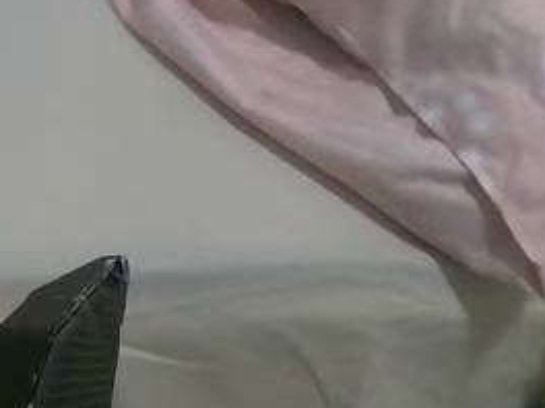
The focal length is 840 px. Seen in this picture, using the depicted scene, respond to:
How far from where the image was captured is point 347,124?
19.83 inches

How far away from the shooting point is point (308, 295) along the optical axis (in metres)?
0.467

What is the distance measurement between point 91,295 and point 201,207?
0.384 metres

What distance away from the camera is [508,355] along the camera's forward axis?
510 mm

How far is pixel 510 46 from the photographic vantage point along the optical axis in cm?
46.3

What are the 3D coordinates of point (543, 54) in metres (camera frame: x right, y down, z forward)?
(0.158, -0.086, 0.455)

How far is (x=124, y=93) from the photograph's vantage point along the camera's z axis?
1.764 ft

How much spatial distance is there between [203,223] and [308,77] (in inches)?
5.31

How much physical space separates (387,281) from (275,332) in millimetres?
71

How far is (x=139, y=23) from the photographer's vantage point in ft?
1.902

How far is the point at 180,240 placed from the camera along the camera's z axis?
0.465 m

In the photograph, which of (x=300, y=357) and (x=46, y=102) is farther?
(x=46, y=102)

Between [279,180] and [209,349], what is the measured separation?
0.110 metres

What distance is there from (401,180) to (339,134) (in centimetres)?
5.2

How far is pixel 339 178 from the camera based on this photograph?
1.630ft

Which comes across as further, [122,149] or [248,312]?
[122,149]

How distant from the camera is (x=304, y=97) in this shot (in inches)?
20.78

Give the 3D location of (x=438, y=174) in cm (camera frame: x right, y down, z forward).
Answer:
(9.8, -1.7, 46.2)

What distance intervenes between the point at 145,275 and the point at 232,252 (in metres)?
0.050

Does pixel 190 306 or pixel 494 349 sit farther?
pixel 494 349

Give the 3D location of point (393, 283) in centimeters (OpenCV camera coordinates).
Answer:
(7.3, 4.6, 47.3)
